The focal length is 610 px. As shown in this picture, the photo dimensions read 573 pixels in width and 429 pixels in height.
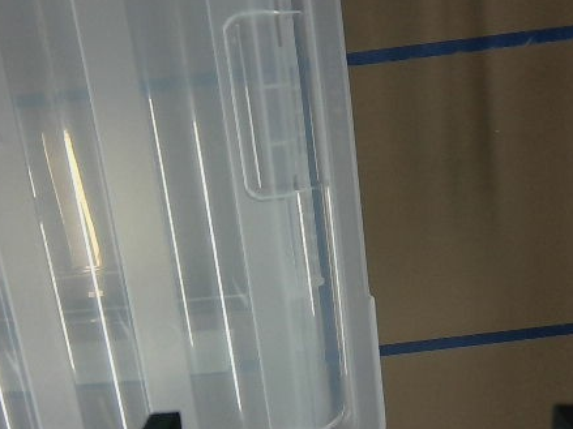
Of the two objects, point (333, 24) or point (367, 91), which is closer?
point (333, 24)

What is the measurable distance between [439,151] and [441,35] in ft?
0.29

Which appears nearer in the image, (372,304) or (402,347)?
(372,304)

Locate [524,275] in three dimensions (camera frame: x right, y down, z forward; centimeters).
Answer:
(19.5, 5.0, 49.0)

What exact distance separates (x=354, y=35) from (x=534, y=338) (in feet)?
0.95

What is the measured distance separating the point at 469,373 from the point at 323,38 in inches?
13.60

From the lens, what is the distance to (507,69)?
45.0cm

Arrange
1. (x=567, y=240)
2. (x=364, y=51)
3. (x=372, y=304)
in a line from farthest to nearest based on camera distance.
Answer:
1. (x=567, y=240)
2. (x=364, y=51)
3. (x=372, y=304)

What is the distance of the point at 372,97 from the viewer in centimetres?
45.9

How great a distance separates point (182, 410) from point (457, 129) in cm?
28.6

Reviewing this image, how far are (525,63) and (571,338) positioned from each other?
23.3 cm

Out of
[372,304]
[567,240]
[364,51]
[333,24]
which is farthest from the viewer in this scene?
[567,240]

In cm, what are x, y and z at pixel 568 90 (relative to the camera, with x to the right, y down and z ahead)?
(21.5, -9.5, 45.2)

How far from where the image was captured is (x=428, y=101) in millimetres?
458

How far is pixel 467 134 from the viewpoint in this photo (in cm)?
46.3

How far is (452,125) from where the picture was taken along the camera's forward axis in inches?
18.19

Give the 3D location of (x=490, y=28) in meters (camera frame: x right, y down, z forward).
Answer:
(0.152, -0.139, 0.443)

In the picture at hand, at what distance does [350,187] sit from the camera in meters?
0.30

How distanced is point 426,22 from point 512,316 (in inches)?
9.80

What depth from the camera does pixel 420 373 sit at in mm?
514

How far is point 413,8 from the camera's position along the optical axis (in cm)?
44.2

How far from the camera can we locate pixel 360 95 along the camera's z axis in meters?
0.46

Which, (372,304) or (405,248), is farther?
(405,248)
